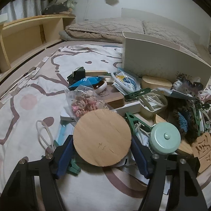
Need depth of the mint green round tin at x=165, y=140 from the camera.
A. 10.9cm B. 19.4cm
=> A
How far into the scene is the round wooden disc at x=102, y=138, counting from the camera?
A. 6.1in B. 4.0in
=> B
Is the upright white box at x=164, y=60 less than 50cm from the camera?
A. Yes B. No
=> A
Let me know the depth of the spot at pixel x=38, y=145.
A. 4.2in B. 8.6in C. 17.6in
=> A
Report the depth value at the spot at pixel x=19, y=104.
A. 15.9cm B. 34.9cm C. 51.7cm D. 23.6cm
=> A
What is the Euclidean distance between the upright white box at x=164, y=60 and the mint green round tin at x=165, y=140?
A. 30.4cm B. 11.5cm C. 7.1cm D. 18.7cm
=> D
